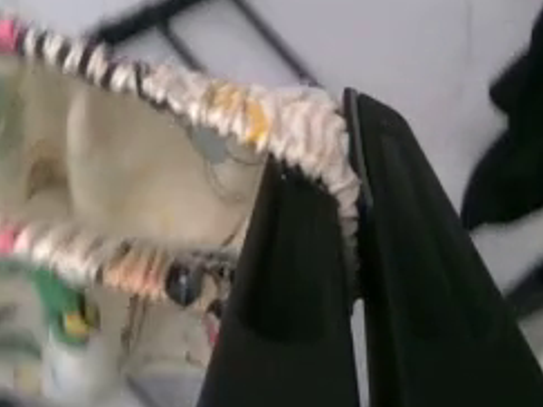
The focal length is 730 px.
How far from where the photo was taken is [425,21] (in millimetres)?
1304

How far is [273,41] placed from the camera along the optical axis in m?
1.233

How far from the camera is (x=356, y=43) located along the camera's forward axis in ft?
4.143

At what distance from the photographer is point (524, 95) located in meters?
0.714

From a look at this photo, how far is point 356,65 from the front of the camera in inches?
49.13
